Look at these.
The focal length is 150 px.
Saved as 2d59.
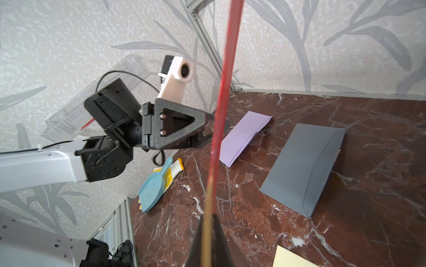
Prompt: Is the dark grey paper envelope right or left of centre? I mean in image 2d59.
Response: Right.

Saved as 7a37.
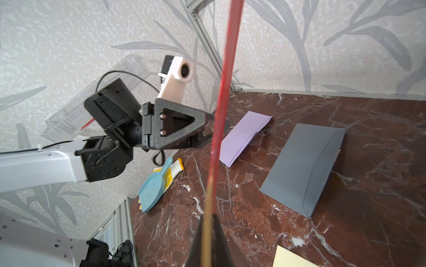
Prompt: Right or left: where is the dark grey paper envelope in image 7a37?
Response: Right.

